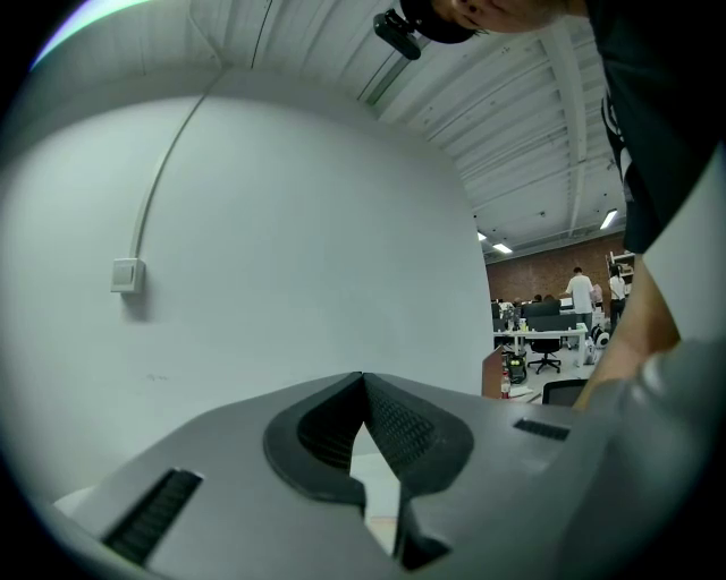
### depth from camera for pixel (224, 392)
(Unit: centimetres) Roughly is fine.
About 34 centimetres.

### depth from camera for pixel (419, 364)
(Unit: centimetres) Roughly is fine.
About 73 centimetres.

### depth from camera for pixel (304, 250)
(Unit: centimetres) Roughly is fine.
About 53 centimetres.

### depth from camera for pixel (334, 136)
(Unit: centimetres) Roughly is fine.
About 65 centimetres.

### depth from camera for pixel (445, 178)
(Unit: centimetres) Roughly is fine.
About 118 centimetres.

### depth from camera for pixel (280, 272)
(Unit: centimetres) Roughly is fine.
About 48 centimetres.

